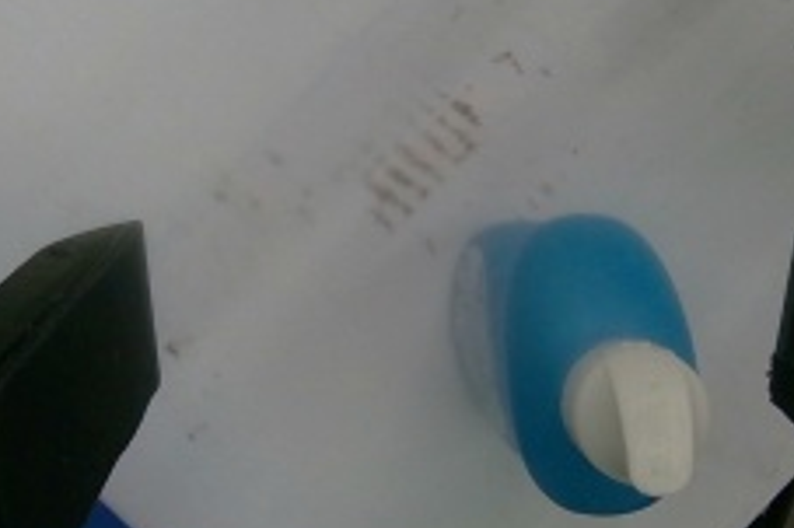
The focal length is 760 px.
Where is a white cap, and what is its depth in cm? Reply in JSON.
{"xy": [634, 393], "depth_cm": 17.2}
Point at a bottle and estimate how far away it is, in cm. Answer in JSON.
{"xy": [571, 340], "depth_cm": 19.4}
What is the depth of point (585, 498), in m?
0.199
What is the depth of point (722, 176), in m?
0.371
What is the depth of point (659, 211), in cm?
37.0
